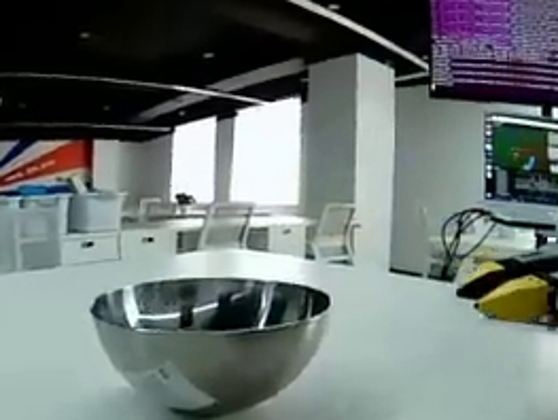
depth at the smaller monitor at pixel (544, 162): 97.2 centimetres
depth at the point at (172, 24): 414.4 centimetres
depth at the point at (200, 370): 27.4 centimetres
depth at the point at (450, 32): 100.9 centimetres
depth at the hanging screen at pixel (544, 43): 91.0 centimetres
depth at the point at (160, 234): 288.8 centimetres
